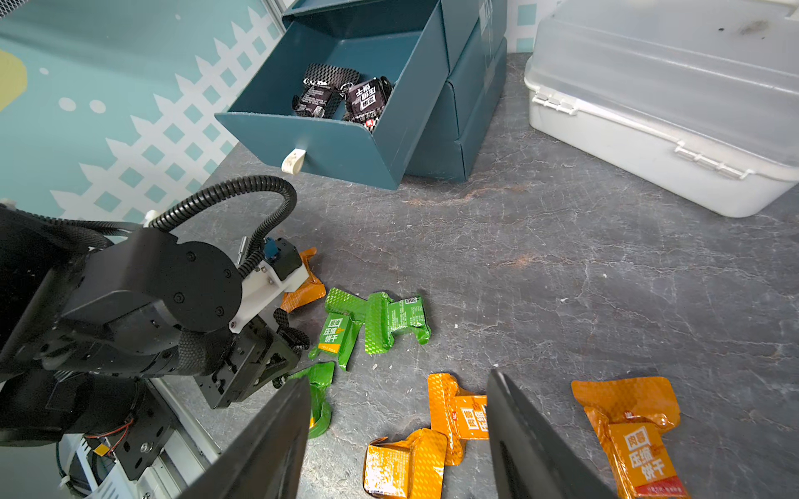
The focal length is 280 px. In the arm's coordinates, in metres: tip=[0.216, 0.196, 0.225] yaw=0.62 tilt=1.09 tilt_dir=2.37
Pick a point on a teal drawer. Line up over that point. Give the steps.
Teal drawer: at (384, 37)
Where the gripper would land: (463, 430)
Offset right in the picture: about -0.029 m
Offset up in the picture: about 0.374 m
Picture right, in the arm's axes = (cos(yaw), sin(yaw)) = (cos(0.62), sin(0.62)) = (0.814, 0.581)
Picture up, in the arm's axes = (-sin(yaw), cos(yaw)) = (-0.581, 0.814)
Move = offset right * picture right + offset up * picture up = -0.029 * (0.814, 0.581) + 0.374 * (-0.581, 0.814) = (-0.241, 0.288) m
Target = tip + move = (0.216, 0.196) + (-0.241, 0.288) = (-0.025, 0.484) m
Distance to move = sqrt((-0.241)^2 + 0.288^2) = 0.376 m
Lined up already (within 0.02 m)? 0.376 >= 0.02, so no
